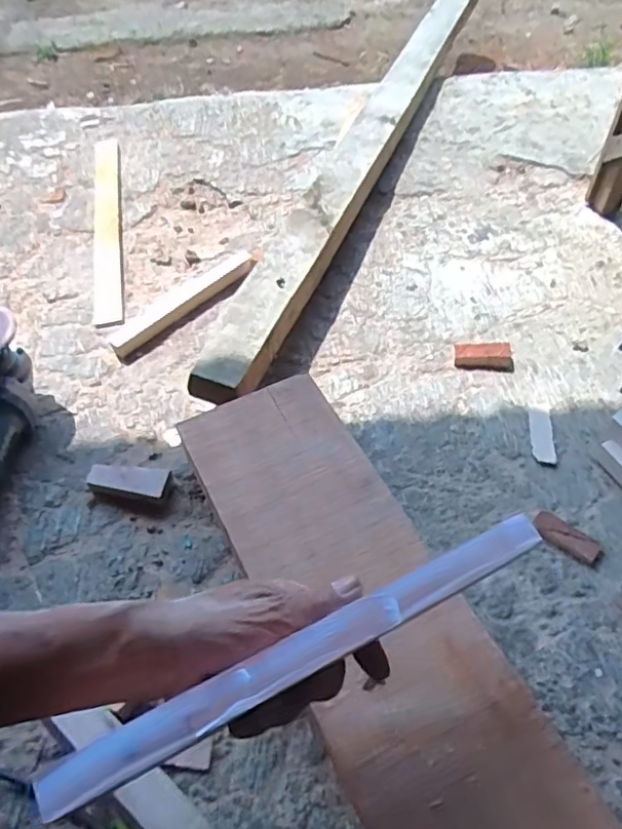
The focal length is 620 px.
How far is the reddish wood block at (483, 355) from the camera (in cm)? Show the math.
Opposite edges: (453, 357), (512, 357)
Actual size ~ 7.2 cm
Size in pixels = 512 - 453 = 59 px
Depth = focal length * actual size / size in pixels = 620 * 7.2 / 59 = 75.7 cm
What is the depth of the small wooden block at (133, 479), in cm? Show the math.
Opposite edges: (86, 477), (168, 484)
Actual size ~ 8.7 cm
Size in pixels = sqrt((168 - 86)**2 + (484 - 477)**2) = 82 px
Depth = focal length * actual size / size in pixels = 620 * 8.7 / 82 = 65.8 cm
